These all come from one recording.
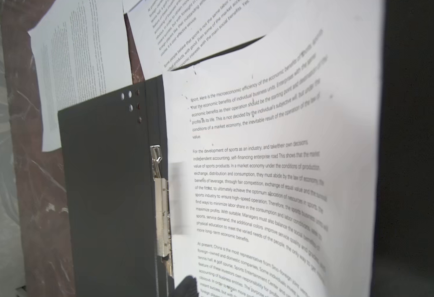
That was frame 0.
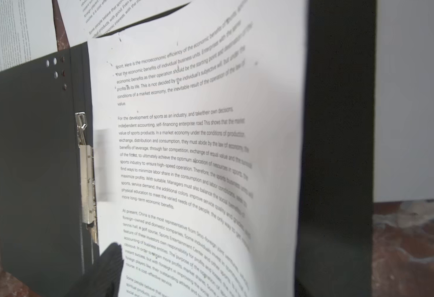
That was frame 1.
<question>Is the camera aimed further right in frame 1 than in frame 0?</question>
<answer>yes</answer>
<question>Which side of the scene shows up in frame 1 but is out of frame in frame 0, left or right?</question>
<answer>right</answer>
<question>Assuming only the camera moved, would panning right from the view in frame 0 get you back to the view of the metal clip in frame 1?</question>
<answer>yes</answer>
